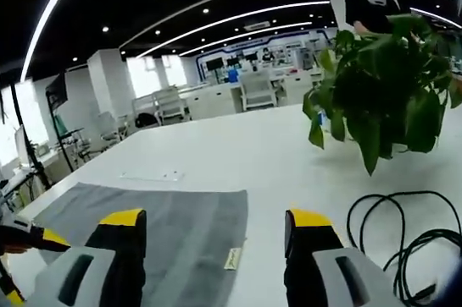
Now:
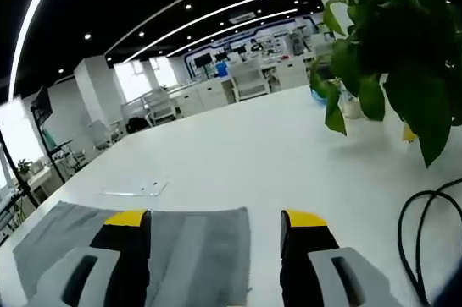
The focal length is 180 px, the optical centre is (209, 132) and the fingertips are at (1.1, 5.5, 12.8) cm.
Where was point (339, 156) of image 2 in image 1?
[316, 165]
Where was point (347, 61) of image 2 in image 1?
[327, 98]
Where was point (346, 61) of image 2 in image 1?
[326, 98]
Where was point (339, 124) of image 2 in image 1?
[319, 141]
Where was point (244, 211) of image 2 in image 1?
[245, 193]
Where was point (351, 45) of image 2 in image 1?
[330, 88]
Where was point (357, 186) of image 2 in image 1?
[323, 185]
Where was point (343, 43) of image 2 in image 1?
[327, 84]
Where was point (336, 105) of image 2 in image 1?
[318, 126]
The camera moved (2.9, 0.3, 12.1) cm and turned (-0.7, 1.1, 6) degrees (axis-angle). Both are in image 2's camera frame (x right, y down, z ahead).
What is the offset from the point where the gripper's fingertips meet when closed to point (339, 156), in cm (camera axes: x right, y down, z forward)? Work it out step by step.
In image 1: (316, 165)
Lens distortion: too large to triangulate
Estimated depth ≈ 24.4 cm
Right of the camera ≈ 21.8 cm
Down from the camera ≈ 4.1 cm
Offset = (right, down, depth) − fingertips = (21.8, 4.1, 24.4) − (1.1, 5.5, 12.8) = (20.7, -1.4, 11.6) cm
Is that point where the fingertips would close? no
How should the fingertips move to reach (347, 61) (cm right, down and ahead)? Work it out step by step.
In image 1: (327, 98)
Lens distortion: too large to triangulate
Estimated depth ≈ 17.9 cm
Right of the camera ≈ 18.9 cm
Down from the camera ≈ -9.8 cm
Offset = (right, down, depth) − fingertips = (18.9, -9.8, 17.9) − (1.1, 5.5, 12.8) = (17.8, -15.3, 5.1) cm
Is that point where the fingertips would close? no
